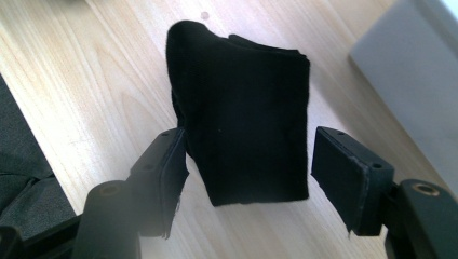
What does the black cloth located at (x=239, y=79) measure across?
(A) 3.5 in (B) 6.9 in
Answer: A
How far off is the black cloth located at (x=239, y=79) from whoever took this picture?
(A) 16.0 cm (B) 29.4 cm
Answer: A
